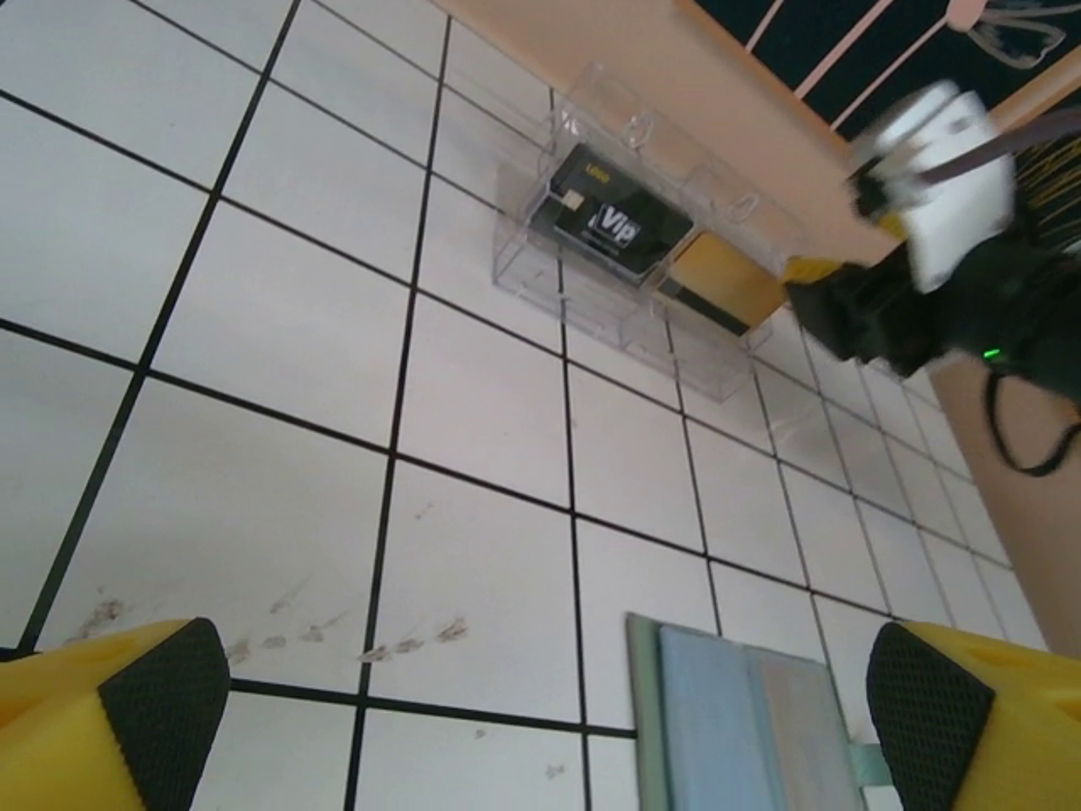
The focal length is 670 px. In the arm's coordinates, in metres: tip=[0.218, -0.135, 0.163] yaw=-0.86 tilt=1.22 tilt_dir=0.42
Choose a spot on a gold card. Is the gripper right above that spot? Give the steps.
Gold card: at (727, 281)
Where the gripper would land: (213, 786)
Gap right in the image ~ 0.219 m
Gap up in the image ~ 0.302 m
Image right, in the arm's axes = (cos(yaw), sin(yaw)) = (cos(-0.86), sin(-0.86)) = (0.652, -0.758)
Image up, in the arm's axes = (-sin(yaw), cos(yaw)) = (0.758, 0.652)
Move = gap right * image right + gap up * image up = 0.219 * (0.652, -0.758) + 0.302 * (0.758, 0.652) = (0.372, 0.031) m
Target = tip + move = (0.218, -0.135) + (0.372, 0.031) = (0.590, -0.104) m
Length of the move = sqrt(0.372**2 + 0.031**2) = 0.373 m
Lined up (within 0.02 m)? 0.373 >= 0.02, so no
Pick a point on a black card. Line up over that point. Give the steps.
Black card: at (608, 222)
Where the gripper would land: (213, 786)
Gap right in the image ~ 0.126 m
Gap up in the image ~ 0.302 m
Image right, in the arm's axes = (cos(yaw), sin(yaw)) = (cos(-0.86), sin(-0.86)) = (0.652, -0.758)
Image up, in the arm's axes = (-sin(yaw), cos(yaw)) = (0.758, 0.652)
Move = gap right * image right + gap up * image up = 0.126 * (0.652, -0.758) + 0.302 * (0.758, 0.652) = (0.311, 0.101) m
Target = tip + move = (0.218, -0.135) + (0.311, 0.101) = (0.529, -0.034) m
Length of the move = sqrt(0.311**2 + 0.101**2) = 0.327 m
Lined up before moving (within 0.02 m)? 0.327 >= 0.02, so no
